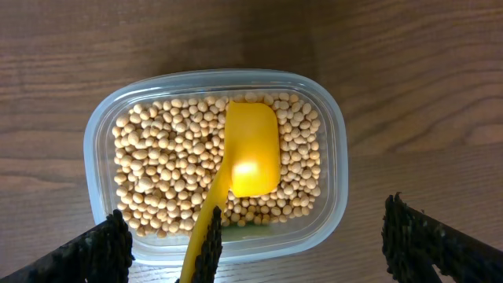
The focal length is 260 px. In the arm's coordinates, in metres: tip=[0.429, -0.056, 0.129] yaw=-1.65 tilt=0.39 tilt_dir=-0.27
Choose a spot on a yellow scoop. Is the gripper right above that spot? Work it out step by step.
Yellow scoop: at (248, 172)
Going straight down, the gripper lands at: (242, 192)
Offset right in the picture ≈ 0.004 m
Offset up in the picture ≈ 0.012 m
Picture right, in the arm's axes = (cos(yaw), sin(yaw)) = (cos(-1.65), sin(-1.65)) = (-0.079, -0.997)
Picture up, in the arm's axes = (-sin(yaw), cos(yaw)) = (0.997, -0.079)
Move = offset right · picture right + offset up · picture up = 0.004 · (-0.079, -0.997) + 0.012 · (0.997, -0.079) = (0.012, -0.005) m
New position = tip + move = (0.429, -0.056) + (0.012, -0.005) = (0.441, -0.061) m
Length of the move = √(0.012² + (-0.005)²) = 0.013 m
Lined up (within 0.02 m)? 0.013 < 0.02, so yes
